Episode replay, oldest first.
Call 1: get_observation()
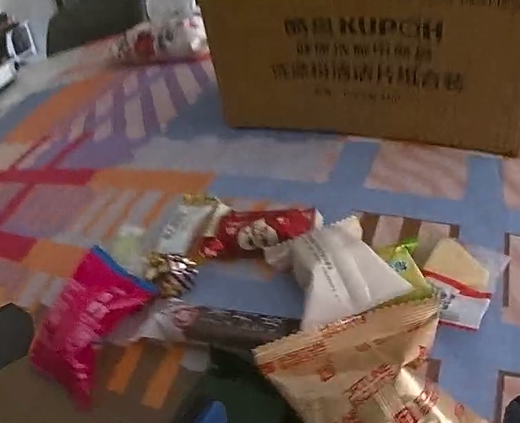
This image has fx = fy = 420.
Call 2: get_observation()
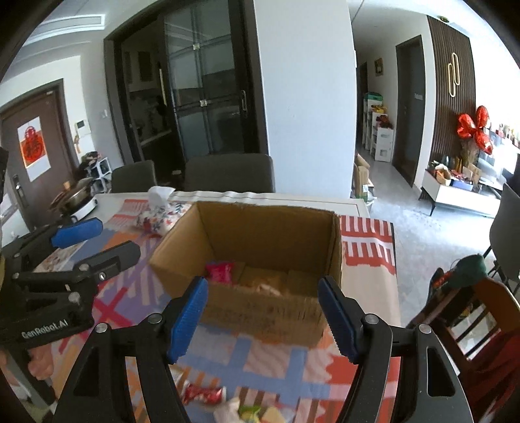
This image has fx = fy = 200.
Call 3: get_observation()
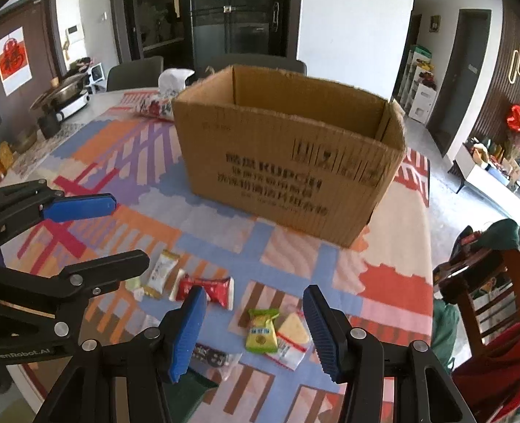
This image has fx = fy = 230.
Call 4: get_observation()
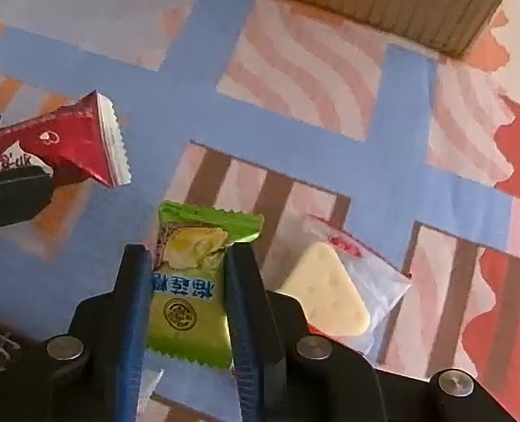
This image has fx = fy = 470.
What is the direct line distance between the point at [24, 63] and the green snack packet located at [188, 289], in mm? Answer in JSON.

{"value_mm": 131}

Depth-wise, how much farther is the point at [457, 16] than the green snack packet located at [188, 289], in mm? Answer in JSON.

{"value_mm": 55}

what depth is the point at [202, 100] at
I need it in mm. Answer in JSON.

{"value_mm": 179}

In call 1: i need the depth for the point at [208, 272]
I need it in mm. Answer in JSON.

{"value_mm": 230}

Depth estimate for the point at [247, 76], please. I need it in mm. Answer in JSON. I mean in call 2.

{"value_mm": 1114}

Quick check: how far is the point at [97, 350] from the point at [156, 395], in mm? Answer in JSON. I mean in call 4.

{"value_mm": 72}

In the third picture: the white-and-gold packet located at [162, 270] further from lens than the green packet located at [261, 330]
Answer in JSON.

{"value": true}

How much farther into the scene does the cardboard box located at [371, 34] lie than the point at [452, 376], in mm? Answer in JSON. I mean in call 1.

{"value_mm": 96}

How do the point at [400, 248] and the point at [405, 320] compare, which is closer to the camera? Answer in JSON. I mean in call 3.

{"value": "point at [405, 320]"}

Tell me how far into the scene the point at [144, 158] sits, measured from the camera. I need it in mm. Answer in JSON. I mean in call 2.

{"value_mm": 1950}

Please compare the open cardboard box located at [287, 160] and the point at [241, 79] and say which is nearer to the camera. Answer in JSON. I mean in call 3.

{"value": "open cardboard box located at [287, 160]"}

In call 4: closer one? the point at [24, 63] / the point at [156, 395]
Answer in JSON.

{"value": "point at [156, 395]"}

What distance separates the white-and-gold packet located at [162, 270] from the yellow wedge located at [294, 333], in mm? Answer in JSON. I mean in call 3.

{"value_mm": 156}

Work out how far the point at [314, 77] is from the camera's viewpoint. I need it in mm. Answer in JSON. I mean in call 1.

{"value_mm": 287}

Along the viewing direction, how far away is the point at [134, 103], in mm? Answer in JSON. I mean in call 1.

{"value_mm": 472}

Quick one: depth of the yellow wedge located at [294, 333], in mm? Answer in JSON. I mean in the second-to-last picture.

{"value_mm": 190}

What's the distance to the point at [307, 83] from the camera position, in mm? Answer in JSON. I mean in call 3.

{"value_mm": 269}

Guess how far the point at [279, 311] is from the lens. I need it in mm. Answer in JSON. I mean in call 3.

{"value_mm": 206}

